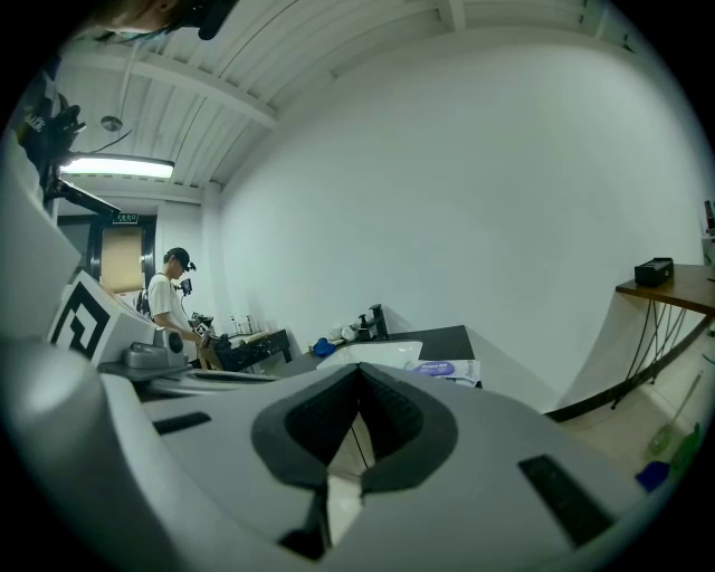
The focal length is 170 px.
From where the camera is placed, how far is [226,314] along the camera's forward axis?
1761 millimetres

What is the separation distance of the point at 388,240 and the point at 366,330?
478mm

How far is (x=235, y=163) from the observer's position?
5.239 ft

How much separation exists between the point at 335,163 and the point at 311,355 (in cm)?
116.8

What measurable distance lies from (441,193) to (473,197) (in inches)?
5.79

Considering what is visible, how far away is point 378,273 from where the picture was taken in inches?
34.64

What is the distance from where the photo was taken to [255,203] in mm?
1397

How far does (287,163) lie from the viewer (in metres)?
1.159

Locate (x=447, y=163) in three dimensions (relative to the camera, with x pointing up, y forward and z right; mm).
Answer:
(591, 667, 435)

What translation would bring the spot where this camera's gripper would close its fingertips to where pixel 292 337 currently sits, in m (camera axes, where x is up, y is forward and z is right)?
(-0.369, 1.129, -0.513)

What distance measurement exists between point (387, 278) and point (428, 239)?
0.922ft

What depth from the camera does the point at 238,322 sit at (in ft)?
5.039

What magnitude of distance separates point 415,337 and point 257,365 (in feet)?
3.824

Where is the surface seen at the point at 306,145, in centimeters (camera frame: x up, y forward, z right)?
(106.8, 105.7, -40.1)

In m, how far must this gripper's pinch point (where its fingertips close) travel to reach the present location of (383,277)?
0.778

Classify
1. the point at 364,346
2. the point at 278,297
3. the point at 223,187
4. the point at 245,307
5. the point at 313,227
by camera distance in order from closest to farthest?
the point at 364,346, the point at 313,227, the point at 278,297, the point at 245,307, the point at 223,187

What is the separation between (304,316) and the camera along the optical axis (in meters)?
1.153

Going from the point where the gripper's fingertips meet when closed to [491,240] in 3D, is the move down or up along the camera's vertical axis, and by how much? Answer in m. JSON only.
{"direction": "up", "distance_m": 0.244}

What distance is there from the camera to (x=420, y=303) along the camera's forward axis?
79.3 centimetres

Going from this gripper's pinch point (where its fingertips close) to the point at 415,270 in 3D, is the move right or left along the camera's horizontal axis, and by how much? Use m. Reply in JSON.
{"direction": "right", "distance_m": 0.280}

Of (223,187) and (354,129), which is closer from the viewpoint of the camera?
(354,129)

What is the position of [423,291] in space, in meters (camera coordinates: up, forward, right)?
(-0.034, 0.781, 0.314)

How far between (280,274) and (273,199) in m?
0.655

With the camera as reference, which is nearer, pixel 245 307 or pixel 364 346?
pixel 364 346

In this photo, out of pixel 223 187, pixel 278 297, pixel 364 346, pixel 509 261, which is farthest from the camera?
pixel 223 187

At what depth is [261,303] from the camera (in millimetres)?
1409

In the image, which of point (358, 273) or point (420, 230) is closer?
point (420, 230)
